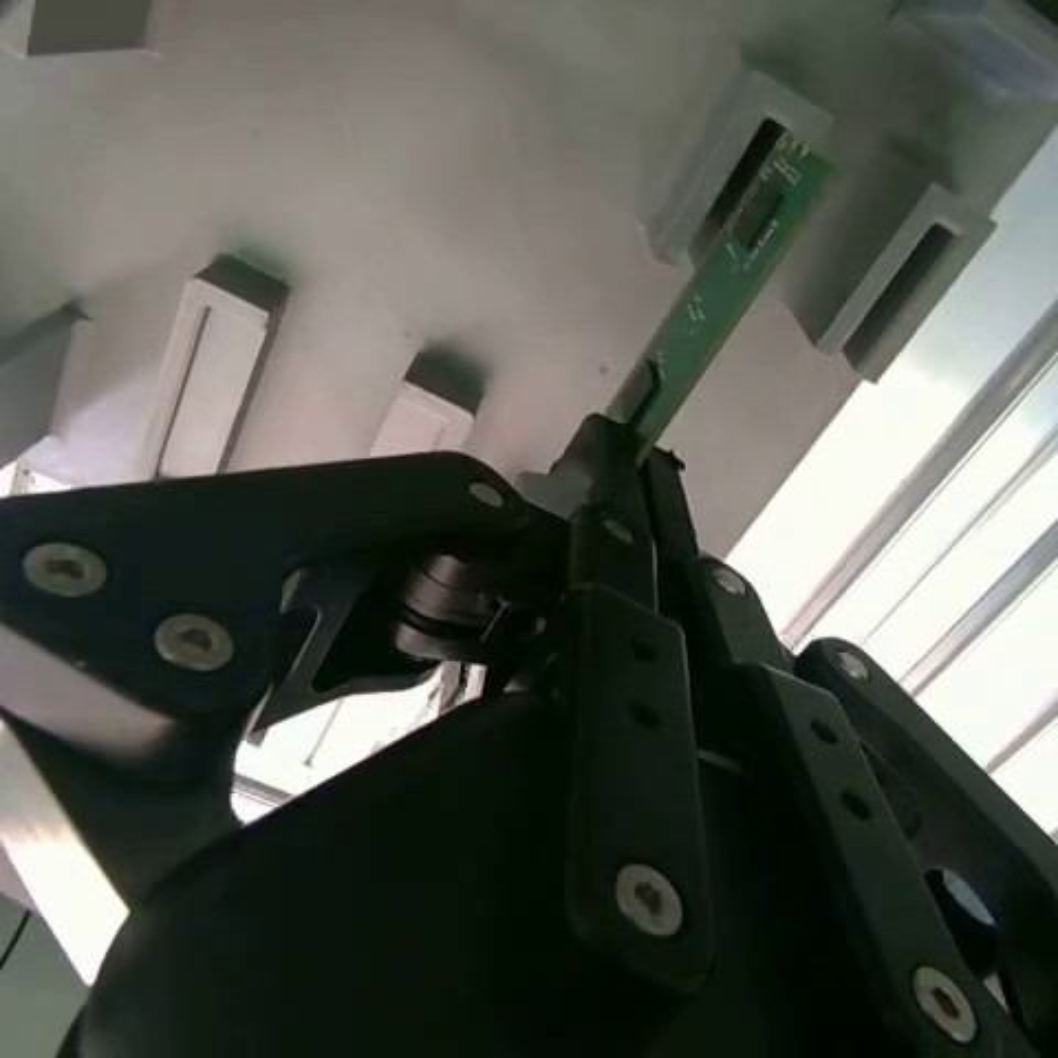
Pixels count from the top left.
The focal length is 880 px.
The thin green ram stick length? A rough figure will do. Tell me briefly.
Around 6 cm long.

Could you estimate how far the thin green ram stick is from the camera? A rough figure will do. Tell me briefly.
The camera is 15 cm from the thin green ram stick.

